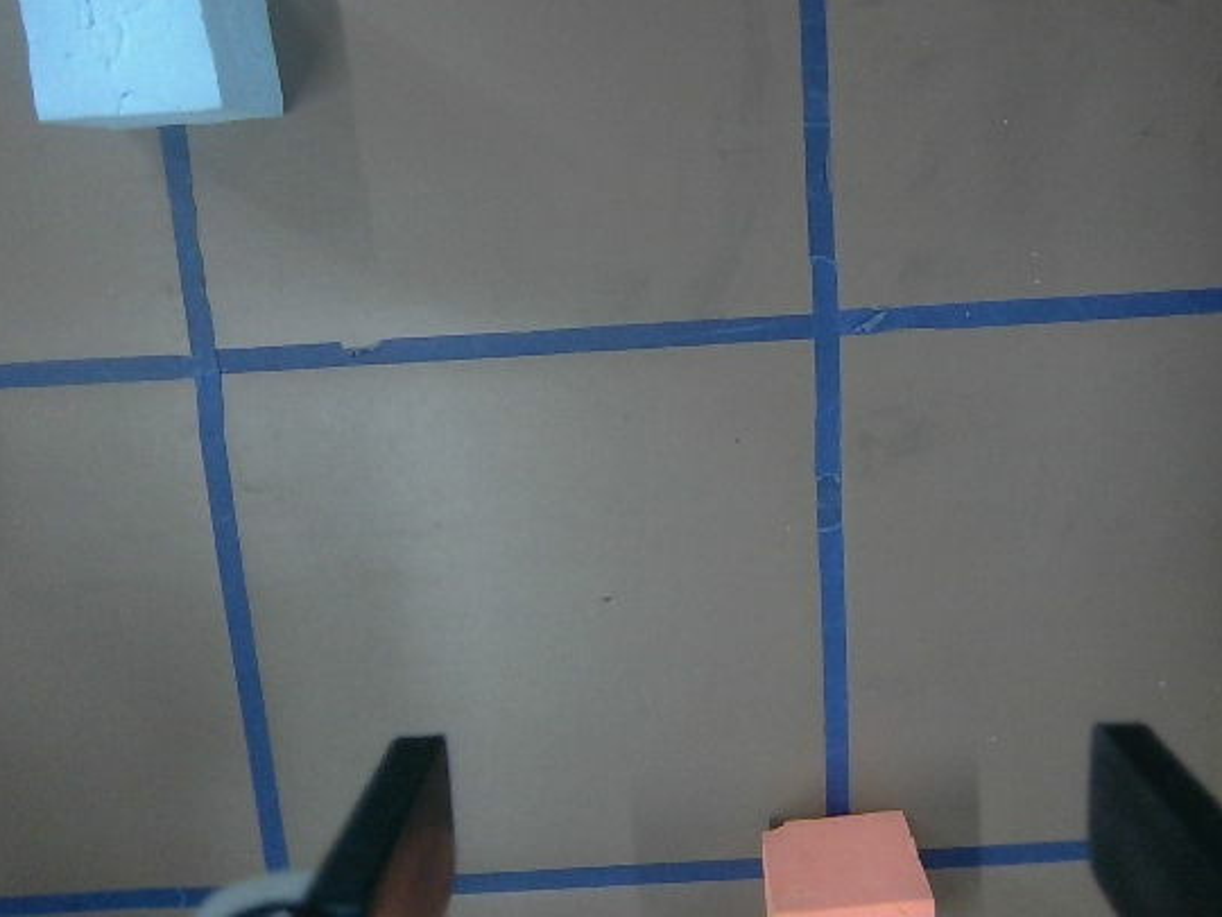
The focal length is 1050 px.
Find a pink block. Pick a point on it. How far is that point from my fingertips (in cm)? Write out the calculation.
Where the fingertips would meet: at (763, 752), depth ≈ 16.0 cm
Pink block: at (854, 866), depth ≈ 42.0 cm
Forward = object depth − fingertip depth = 42.0 − 16.0 = 26.0 cm
Right of the fingertips ≈ 5.5 cm
Down from the fingertips ≈ 13.9 cm
Distance = √(forward² + right² + down²) = √(26.0² + 5.5² + 13.9²) = 30.0 cm
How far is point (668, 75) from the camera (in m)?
0.393
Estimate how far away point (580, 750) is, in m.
0.448
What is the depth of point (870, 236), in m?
0.405
